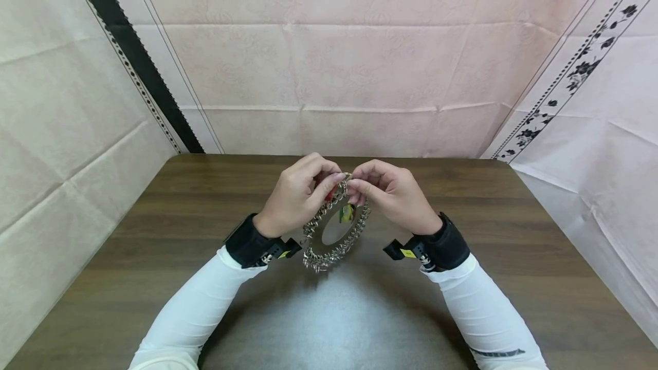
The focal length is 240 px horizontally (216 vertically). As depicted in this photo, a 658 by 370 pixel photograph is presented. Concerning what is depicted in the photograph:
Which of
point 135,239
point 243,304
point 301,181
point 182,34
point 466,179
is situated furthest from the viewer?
point 466,179

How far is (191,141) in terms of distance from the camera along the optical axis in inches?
27.54

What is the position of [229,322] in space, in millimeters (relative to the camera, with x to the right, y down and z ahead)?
(-172, 259, 414)

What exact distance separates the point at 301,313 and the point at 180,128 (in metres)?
0.597

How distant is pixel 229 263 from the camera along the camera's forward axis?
0.315m

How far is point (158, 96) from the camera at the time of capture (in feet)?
1.929

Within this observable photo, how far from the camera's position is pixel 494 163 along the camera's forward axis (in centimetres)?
72.5

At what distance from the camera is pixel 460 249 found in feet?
0.992

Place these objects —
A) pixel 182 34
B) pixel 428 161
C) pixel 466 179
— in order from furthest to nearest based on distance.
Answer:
1. pixel 428 161
2. pixel 466 179
3. pixel 182 34

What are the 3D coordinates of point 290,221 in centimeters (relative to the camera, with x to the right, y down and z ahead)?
(-5.1, 5.0, 30.7)

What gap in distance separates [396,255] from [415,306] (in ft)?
0.508

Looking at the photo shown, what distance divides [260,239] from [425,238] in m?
0.209

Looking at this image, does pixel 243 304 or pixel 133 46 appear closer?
pixel 243 304

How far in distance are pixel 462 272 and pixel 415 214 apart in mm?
106

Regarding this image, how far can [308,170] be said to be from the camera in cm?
29.6

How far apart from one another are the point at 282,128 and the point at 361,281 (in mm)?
457

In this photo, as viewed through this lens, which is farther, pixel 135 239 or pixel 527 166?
pixel 527 166

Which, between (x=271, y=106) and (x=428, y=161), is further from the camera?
(x=428, y=161)

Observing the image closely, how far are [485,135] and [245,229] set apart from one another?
2.383ft

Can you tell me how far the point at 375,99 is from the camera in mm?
574

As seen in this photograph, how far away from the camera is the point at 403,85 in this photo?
543 millimetres

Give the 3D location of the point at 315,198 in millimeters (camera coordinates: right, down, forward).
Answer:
(-20, 19, 313)

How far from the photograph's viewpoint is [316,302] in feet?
1.427
